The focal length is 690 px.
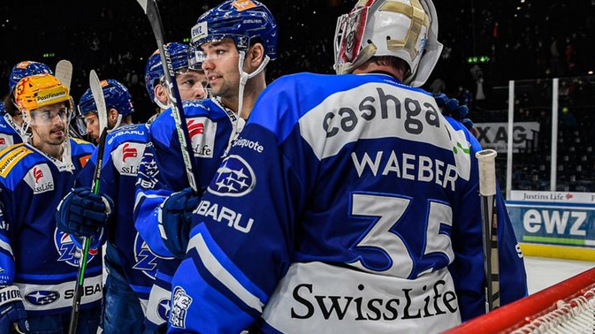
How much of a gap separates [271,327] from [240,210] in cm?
22

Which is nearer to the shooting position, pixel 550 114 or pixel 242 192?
pixel 242 192

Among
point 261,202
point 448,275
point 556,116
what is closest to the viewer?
point 261,202

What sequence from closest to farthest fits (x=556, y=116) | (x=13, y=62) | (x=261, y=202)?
(x=261, y=202) → (x=556, y=116) → (x=13, y=62)

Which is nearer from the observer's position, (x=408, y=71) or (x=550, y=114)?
(x=408, y=71)

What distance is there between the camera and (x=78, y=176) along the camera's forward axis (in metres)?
2.70

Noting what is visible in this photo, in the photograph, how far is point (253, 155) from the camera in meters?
1.24

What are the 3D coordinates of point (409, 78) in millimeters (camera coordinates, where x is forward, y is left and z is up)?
(1567, -240, 193)

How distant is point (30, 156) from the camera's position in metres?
2.58

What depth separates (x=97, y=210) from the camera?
219 cm

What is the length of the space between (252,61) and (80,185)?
3.23 feet

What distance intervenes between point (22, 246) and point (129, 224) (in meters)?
0.51

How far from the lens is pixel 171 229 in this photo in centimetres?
172

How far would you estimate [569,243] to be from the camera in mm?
10030

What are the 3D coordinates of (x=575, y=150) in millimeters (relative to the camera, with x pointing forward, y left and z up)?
(10072, -3747, 215)

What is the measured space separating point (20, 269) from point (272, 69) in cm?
1393

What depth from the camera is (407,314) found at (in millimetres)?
1293

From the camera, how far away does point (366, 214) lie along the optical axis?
4.18 ft

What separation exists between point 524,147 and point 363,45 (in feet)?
31.0

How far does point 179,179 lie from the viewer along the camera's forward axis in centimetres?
206

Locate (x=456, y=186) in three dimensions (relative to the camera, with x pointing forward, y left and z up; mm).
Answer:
(1499, -325, -42)

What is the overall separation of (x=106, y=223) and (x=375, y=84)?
1335mm

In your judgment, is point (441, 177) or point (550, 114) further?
point (550, 114)
